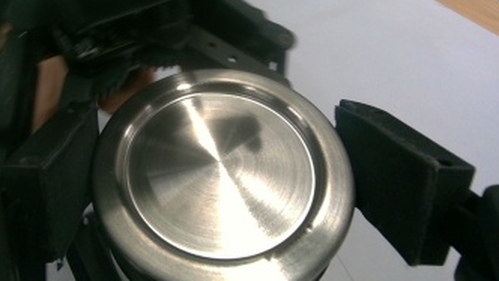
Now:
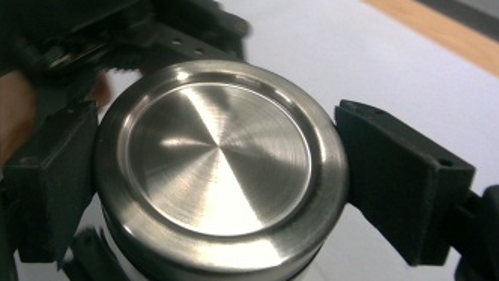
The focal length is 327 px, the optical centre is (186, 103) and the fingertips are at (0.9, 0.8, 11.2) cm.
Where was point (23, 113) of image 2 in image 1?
[58, 95]
